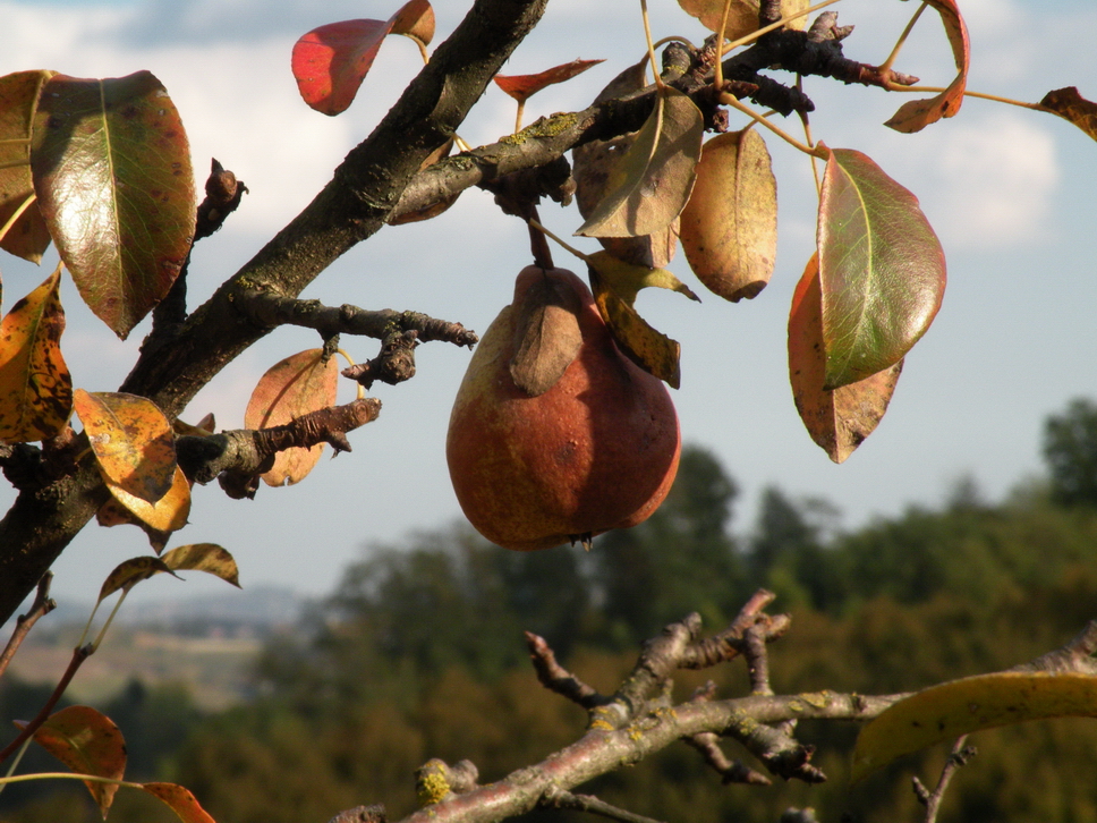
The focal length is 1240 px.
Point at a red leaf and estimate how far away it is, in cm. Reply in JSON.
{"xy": [542, 78], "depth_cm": 42.9}
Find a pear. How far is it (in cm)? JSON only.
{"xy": [556, 423], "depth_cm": 38.7}
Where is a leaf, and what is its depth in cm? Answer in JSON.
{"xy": [115, 189], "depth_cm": 32.7}
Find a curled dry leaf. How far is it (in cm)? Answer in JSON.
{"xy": [809, 370], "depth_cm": 36.8}
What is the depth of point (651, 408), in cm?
39.9
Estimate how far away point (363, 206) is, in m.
0.38
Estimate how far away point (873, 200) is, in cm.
34.8
